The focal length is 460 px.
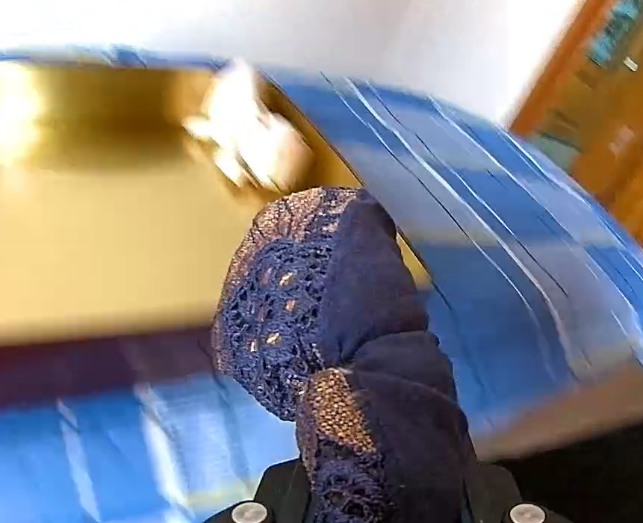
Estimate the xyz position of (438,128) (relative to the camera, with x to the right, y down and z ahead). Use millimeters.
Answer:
(178, -213, 687)

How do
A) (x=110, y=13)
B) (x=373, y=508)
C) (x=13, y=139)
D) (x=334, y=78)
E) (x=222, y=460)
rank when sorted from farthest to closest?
(x=334, y=78), (x=110, y=13), (x=13, y=139), (x=222, y=460), (x=373, y=508)

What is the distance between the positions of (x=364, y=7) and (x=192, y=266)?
53.8 cm

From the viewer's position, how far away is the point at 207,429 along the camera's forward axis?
22.1 cm

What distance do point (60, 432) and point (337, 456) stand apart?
0.572 feet

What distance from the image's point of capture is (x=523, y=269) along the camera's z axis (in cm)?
43.3

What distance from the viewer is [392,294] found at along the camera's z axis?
0.104 metres

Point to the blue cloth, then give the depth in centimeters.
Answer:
(51,456), 17.7 centimeters

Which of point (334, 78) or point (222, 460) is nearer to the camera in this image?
point (222, 460)

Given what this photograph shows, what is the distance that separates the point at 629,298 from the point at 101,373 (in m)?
0.577

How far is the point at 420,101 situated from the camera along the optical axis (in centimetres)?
77.4

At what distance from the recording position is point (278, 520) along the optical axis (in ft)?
0.236

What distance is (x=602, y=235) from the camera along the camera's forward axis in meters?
0.604

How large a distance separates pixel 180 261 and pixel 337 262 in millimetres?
203

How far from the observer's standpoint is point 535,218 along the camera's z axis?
0.551 m

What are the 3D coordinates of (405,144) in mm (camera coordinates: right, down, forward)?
(107, -154, 580)

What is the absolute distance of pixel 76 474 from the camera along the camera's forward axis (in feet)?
0.596

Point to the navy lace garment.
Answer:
[365, 405]

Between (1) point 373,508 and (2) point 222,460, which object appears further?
(2) point 222,460
